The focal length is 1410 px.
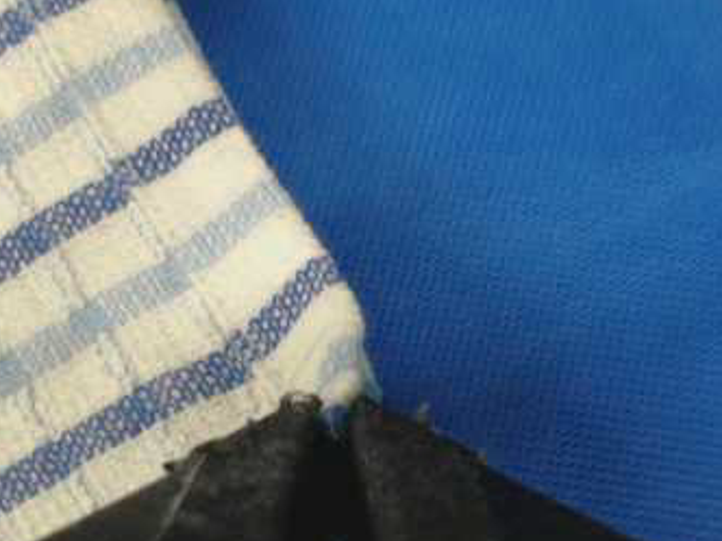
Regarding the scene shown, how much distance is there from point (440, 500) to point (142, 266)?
0.081 m

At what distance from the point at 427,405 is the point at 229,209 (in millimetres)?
41

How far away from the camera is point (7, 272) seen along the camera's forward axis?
18.7 centimetres

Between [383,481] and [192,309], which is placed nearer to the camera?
[383,481]

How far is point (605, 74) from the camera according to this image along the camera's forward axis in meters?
0.218

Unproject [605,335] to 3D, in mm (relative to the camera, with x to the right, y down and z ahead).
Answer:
(35, 9, 204)

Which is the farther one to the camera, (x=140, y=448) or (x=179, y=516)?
(x=140, y=448)

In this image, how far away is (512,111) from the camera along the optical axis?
0.216 meters

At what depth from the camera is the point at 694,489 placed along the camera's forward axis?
0.197 metres

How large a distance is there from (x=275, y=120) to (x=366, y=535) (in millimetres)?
106

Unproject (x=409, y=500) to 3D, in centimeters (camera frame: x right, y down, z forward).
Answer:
(0.4, 1.9, 11.4)

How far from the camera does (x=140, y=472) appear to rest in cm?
17.9

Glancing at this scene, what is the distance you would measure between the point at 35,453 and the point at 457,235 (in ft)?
0.228

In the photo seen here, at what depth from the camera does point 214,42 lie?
0.221 metres

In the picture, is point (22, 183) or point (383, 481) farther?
point (22, 183)

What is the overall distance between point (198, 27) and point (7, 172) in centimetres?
4.6

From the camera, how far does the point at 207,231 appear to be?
18.4 cm

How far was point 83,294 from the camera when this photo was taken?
18.5 cm

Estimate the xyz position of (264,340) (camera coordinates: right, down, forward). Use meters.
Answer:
(-0.012, 0.009, 0.178)

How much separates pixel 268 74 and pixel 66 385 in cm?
6.3

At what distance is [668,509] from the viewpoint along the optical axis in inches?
7.72
